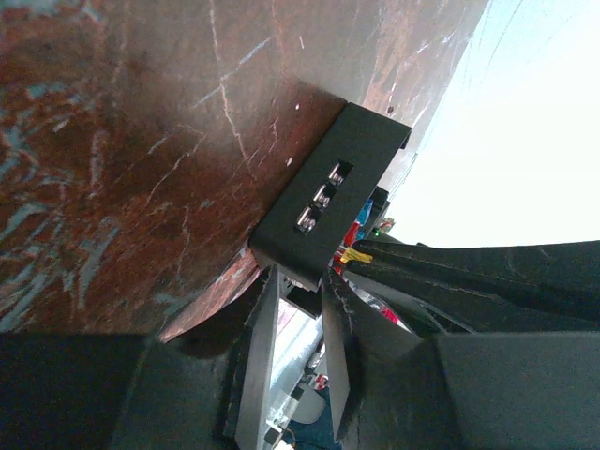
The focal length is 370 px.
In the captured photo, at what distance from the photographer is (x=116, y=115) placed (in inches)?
2.49

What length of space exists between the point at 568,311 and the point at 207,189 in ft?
0.394

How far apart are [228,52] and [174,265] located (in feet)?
0.195

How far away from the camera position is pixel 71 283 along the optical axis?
73mm

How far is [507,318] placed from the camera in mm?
123

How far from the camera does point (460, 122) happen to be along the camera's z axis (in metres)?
0.671

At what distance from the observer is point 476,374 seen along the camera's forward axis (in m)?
0.032

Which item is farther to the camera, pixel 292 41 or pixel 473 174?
pixel 473 174

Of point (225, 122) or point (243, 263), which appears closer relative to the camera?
point (225, 122)

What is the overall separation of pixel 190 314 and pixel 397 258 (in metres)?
0.085

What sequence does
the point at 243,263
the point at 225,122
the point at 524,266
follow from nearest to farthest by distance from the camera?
the point at 225,122 < the point at 524,266 < the point at 243,263

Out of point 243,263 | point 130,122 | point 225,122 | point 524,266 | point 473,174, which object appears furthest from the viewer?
point 473,174

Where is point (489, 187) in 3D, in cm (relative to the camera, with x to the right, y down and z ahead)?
(37.1, -7.5, 71.7)

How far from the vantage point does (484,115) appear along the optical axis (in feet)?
2.132

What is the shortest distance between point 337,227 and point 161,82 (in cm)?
9.2

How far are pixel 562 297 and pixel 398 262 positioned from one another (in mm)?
57

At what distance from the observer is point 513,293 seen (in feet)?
0.416

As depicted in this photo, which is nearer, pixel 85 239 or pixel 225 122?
pixel 85 239

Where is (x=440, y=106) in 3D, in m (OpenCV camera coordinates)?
(0.255, -0.220, 0.670)

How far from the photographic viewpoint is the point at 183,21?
66 millimetres

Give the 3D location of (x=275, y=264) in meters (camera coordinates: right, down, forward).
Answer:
(-0.010, 0.015, 0.139)

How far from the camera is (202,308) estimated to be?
14.1 cm

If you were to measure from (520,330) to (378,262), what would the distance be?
0.058 m
